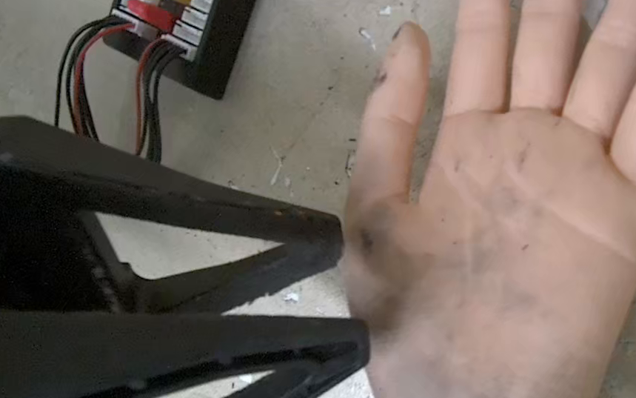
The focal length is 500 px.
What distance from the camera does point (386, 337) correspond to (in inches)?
5.31

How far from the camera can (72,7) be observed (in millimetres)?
341

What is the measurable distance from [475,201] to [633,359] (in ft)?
0.248

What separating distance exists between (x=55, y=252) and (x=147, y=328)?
0.157 feet

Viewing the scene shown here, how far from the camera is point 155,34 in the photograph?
0.899ft

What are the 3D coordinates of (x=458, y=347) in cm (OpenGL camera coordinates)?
(3.6, -3.6, -12.3)

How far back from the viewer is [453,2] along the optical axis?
0.197 m

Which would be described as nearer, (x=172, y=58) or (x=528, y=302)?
(x=528, y=302)

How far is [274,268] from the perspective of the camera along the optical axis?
153 millimetres

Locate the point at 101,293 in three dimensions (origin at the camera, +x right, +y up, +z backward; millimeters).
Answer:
(-53, -24, -147)

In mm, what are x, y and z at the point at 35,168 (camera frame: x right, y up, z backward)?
(-58, 5, -130)

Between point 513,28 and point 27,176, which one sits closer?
point 27,176

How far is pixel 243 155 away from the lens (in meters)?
0.253

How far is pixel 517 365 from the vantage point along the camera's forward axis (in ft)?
0.380

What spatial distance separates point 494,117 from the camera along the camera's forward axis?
14.4 cm

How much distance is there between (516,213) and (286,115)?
0.442ft

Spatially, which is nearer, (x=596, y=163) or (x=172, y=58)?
(x=596, y=163)

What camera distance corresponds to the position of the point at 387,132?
0.152 metres

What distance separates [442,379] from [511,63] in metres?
0.094

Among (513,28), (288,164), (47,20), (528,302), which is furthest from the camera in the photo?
(47,20)

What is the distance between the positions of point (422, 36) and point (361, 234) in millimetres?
59

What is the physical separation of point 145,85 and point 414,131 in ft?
0.460

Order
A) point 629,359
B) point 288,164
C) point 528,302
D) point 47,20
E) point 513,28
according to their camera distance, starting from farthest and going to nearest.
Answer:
point 47,20 → point 288,164 → point 513,28 → point 629,359 → point 528,302
